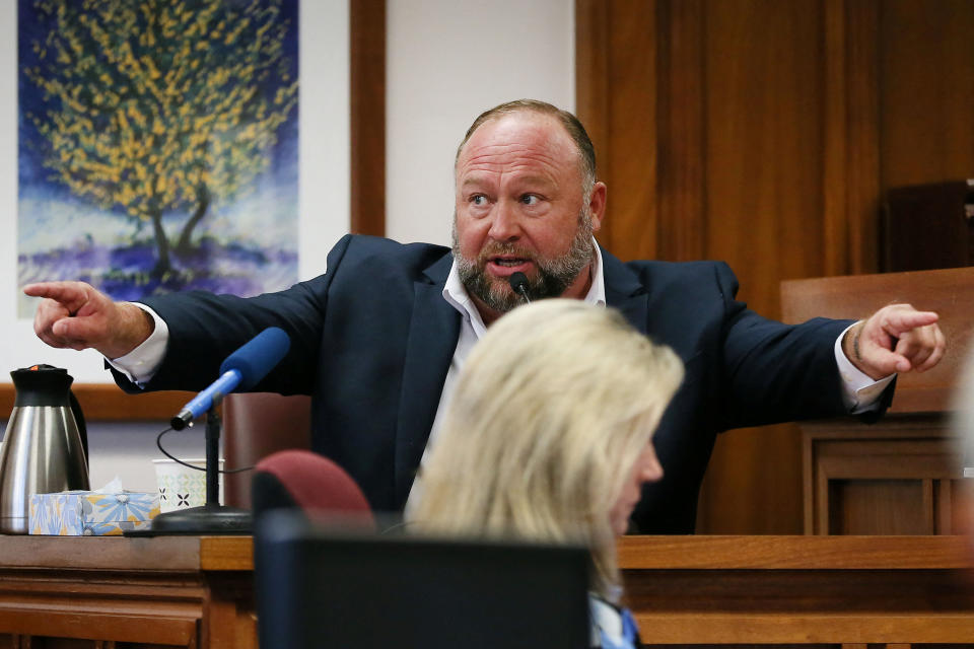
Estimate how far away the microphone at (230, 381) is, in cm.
841.7
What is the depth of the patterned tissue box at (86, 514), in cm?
853.3
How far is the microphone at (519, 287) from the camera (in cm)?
911.2
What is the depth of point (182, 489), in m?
9.054
